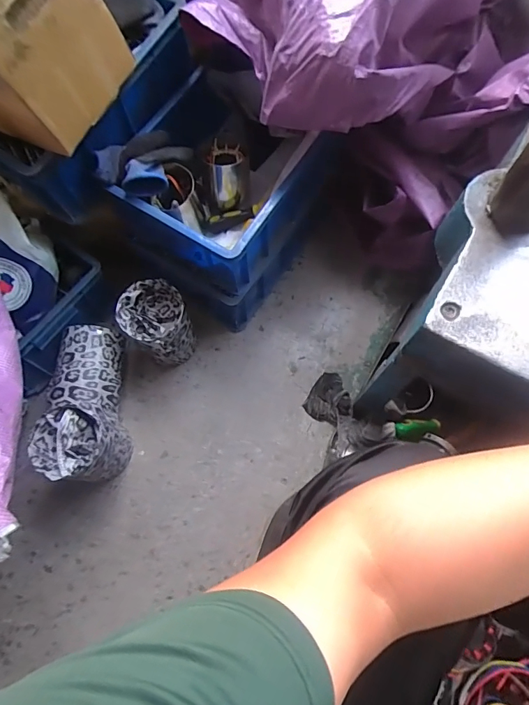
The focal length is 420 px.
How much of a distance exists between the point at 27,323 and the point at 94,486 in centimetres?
32.9

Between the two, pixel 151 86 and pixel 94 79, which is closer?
pixel 94 79

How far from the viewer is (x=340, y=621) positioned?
243mm

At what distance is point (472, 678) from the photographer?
609 millimetres

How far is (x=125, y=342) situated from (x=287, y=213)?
0.409 m

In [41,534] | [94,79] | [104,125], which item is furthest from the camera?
[41,534]

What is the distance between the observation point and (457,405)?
2.551ft

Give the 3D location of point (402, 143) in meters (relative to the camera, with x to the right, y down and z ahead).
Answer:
(0.253, -0.384, 0.775)

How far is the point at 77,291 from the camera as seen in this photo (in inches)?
31.57

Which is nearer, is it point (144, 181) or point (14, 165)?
point (14, 165)

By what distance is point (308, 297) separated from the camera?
940mm

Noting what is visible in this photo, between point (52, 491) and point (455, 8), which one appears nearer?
point (455, 8)

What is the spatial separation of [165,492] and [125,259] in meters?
0.468

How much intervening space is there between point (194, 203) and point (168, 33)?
0.264 meters

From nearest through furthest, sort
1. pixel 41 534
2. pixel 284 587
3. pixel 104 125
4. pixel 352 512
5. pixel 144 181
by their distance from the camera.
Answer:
pixel 284 587 → pixel 352 512 → pixel 104 125 → pixel 144 181 → pixel 41 534

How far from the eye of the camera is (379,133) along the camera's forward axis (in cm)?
78.2

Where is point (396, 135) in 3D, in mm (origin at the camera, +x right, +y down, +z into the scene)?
(241, -397, 772)

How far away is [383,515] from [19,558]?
79.5 centimetres

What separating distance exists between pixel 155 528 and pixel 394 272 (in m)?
0.735

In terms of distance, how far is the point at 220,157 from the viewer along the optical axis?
775 mm

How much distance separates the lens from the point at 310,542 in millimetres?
286

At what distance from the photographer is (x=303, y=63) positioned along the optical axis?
0.560 m

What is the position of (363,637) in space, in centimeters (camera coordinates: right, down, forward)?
(6.0, 17.3, 25.6)
